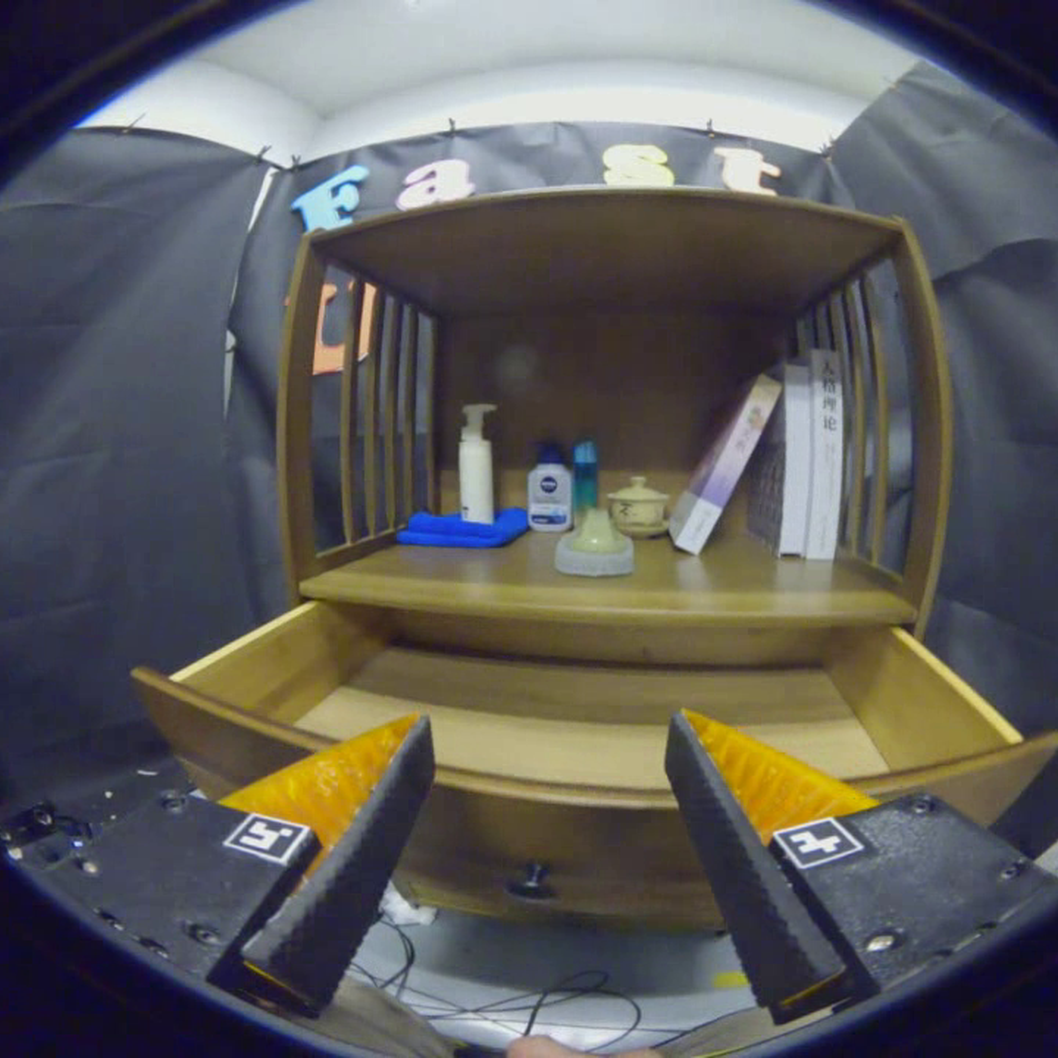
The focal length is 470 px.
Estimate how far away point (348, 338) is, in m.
0.441
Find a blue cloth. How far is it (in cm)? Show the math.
Pixel: (435, 531)
Endpoints: (398, 533), (526, 526)
Size in the image = sqrt((526 - 398)^2 + (533 - 526)^2) = 128 px
Physical size: about 16.3 cm
Depth = focal length * physical size / size in the image = 470 * 16.3 / 128 = 59.9 cm
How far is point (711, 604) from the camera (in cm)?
34.3
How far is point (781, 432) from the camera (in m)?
0.481
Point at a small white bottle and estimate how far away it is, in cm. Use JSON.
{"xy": [473, 450], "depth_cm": 60.9}
